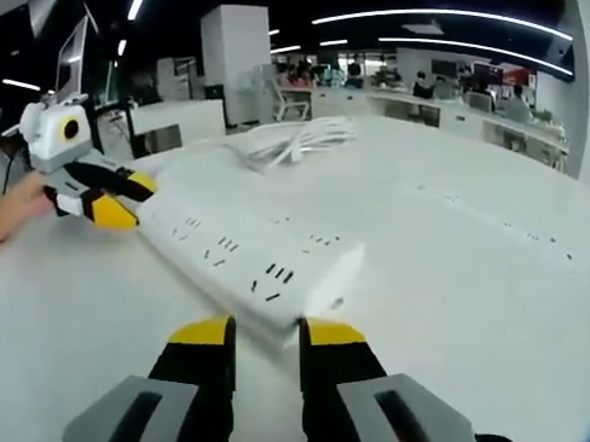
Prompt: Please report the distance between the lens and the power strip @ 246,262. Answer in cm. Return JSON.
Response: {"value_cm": 15.6}

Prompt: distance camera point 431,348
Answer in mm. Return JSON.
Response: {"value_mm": 122}

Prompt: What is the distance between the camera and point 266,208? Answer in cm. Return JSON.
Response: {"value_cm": 26.8}

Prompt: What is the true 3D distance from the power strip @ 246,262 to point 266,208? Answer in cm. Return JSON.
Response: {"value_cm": 11.9}

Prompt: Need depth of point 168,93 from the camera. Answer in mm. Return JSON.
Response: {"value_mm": 4048}

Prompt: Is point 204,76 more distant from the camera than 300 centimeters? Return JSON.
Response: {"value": true}

